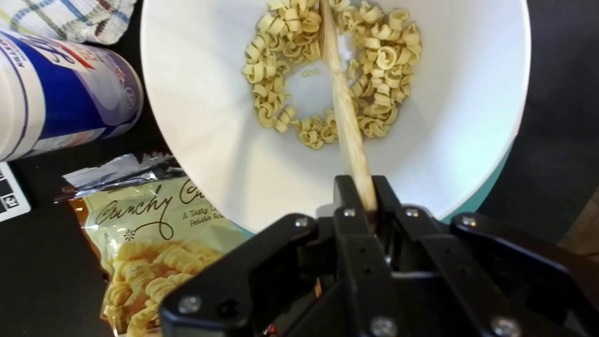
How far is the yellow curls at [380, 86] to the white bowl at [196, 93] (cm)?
17.0cm
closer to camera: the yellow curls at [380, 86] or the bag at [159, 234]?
The yellow curls
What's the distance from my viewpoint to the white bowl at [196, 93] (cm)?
29.4cm
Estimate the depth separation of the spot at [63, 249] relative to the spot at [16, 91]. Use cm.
23.2cm
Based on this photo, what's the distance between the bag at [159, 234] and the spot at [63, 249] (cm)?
19.7cm
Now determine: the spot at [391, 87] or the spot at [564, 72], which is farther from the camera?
The spot at [564, 72]
